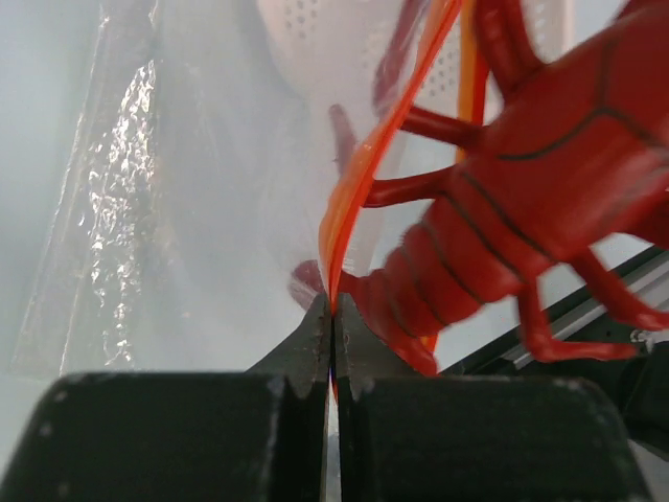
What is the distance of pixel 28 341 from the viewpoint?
0.26m

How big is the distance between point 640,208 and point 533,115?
0.04m

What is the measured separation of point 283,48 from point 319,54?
28 mm

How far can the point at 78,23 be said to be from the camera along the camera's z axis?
267 mm

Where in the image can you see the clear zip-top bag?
(189, 209)

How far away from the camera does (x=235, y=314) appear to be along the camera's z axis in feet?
1.00

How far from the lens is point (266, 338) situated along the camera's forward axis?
313 mm

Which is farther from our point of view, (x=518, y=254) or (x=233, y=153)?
(x=233, y=153)

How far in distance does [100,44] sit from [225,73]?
82 millimetres

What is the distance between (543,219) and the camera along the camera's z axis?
4.68 inches

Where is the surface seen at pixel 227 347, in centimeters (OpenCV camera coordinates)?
(-8.2, 7.0, 30.3)

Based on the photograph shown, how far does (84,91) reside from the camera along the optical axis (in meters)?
0.27

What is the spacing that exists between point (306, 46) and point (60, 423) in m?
0.34

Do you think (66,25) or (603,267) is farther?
(66,25)

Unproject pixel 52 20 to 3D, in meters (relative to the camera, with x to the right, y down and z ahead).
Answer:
(-0.185, -0.151, 0.262)

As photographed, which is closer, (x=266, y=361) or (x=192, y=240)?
(x=266, y=361)

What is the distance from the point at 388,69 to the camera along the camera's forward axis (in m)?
0.34

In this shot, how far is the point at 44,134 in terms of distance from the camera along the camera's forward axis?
261 millimetres
